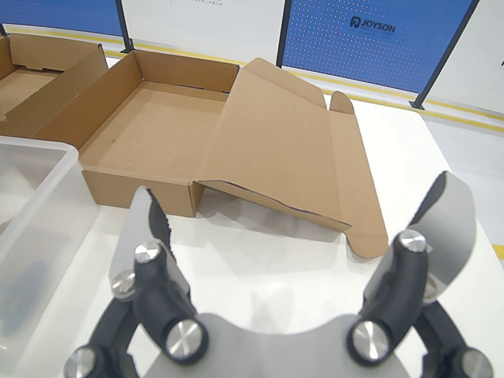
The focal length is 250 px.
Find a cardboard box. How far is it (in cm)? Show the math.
Position in the image: (161, 123)
Opposite edges: (65, 107), (369, 169)
Apparent span = √((369 - 65)² + (169 - 107)²) = 310 px
Physical span ≈ 48.0 cm
Distance = focal length · physical span / apparent span = 250 · 48.0 / 310 = 38.7 cm
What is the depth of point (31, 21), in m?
2.246
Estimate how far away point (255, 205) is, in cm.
34.4
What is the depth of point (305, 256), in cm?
30.4
